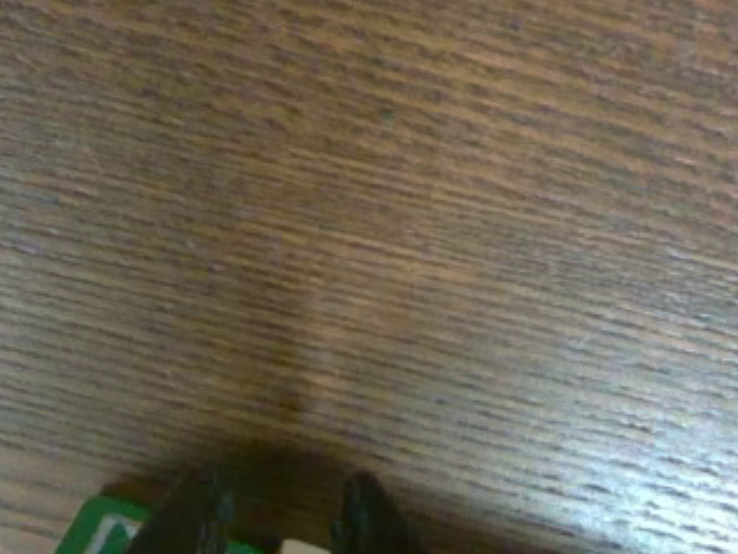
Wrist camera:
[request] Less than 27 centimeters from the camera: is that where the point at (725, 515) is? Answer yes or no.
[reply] Yes
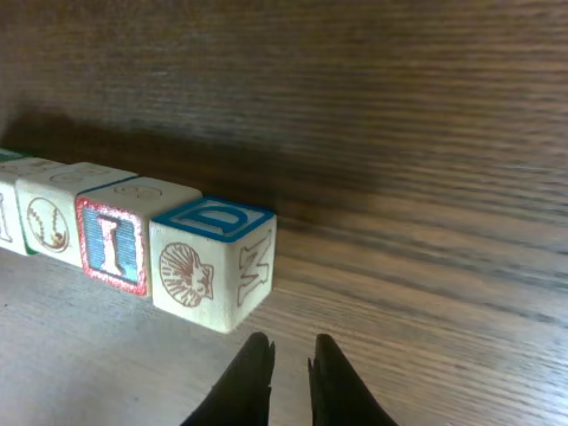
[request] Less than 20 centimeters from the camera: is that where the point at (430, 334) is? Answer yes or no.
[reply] Yes
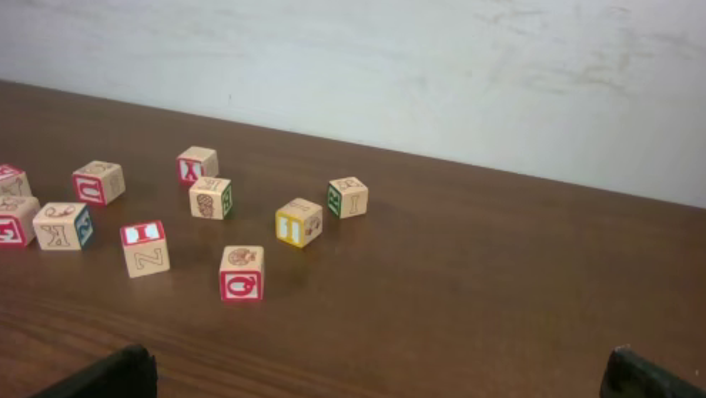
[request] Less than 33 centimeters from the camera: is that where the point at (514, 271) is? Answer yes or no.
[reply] No
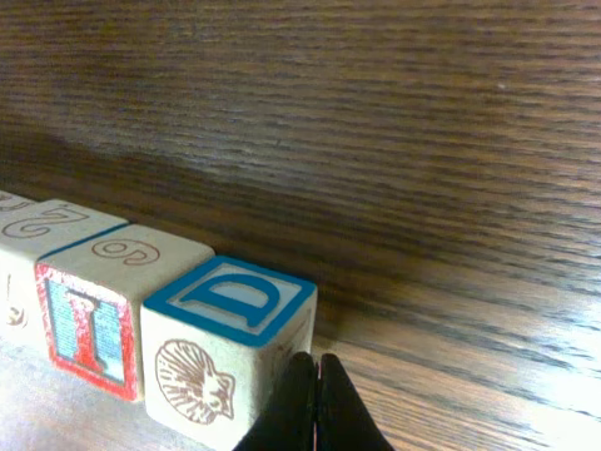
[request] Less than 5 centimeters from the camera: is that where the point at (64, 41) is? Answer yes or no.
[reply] No
